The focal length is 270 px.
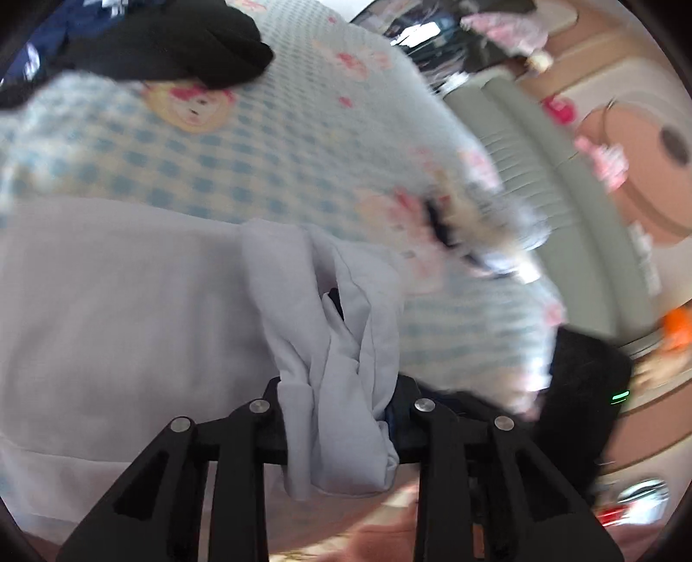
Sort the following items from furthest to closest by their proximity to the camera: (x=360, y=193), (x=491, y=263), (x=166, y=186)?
(x=491, y=263) > (x=360, y=193) > (x=166, y=186)

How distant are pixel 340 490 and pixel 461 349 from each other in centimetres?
27.4

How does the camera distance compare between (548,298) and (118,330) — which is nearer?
(118,330)

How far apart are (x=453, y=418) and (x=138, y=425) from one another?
14.4 centimetres

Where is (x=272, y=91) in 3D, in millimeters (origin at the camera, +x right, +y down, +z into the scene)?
(-91, -265, 284)

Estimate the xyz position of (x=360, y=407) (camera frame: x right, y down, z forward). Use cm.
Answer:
(0.7, 3.9, 8.0)

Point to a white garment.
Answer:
(108, 303)

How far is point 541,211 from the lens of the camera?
72.9cm

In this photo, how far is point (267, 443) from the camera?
71 millimetres

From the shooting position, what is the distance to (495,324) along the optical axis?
40.3 cm

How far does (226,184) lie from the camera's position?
18.4cm

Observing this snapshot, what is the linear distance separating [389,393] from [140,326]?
0.426ft

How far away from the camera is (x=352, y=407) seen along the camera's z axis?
0.080 meters

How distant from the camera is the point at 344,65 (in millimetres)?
530

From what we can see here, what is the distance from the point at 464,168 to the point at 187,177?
72.4 cm

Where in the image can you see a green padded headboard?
(562, 173)

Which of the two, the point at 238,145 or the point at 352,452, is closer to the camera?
the point at 352,452

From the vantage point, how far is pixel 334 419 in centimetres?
7.7

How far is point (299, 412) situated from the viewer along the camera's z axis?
0.261 feet
